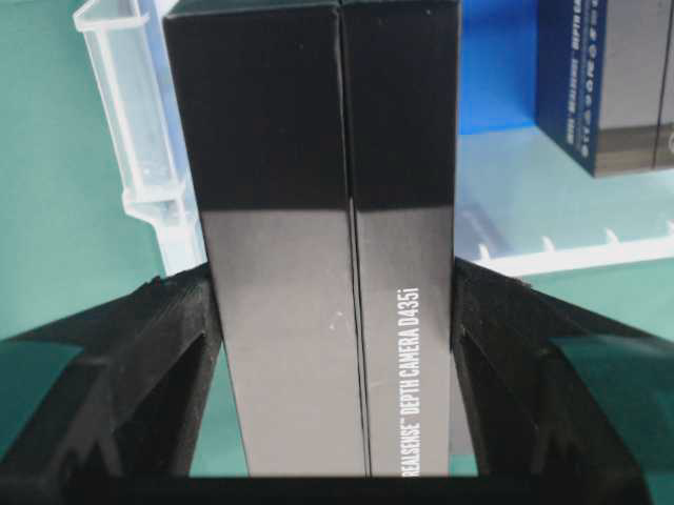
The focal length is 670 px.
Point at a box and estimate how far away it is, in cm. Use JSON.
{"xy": [256, 63], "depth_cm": 12.3}
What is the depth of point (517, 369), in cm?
11.0
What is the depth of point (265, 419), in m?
0.17
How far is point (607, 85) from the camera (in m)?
0.32
